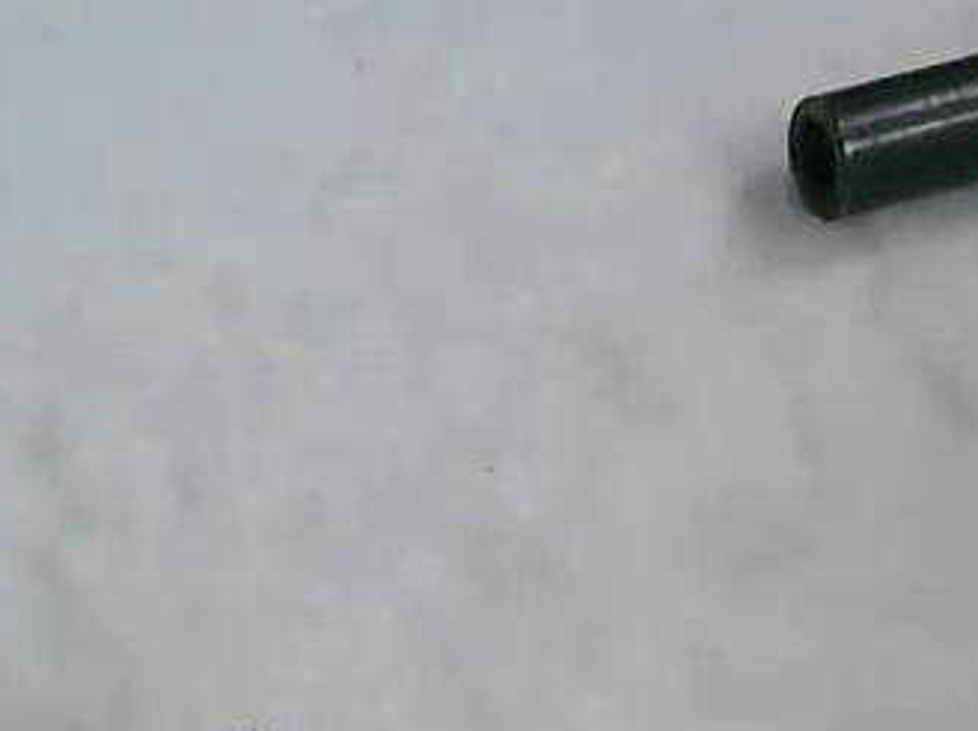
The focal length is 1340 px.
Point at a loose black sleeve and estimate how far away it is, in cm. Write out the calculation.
Pixel: (931, 126)
Endpoints: (913, 69), (945, 192)
Size in pixels = sqrt((945 - 913)^2 + (192 - 69)^2) = 127 px
Actual size: about 1.8 cm
Depth = focal length * actual size / size in pixels = 1340 * 1.8 / 127 = 19.0 cm
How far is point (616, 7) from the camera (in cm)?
22.3
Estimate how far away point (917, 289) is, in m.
0.195
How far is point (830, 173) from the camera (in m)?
0.195
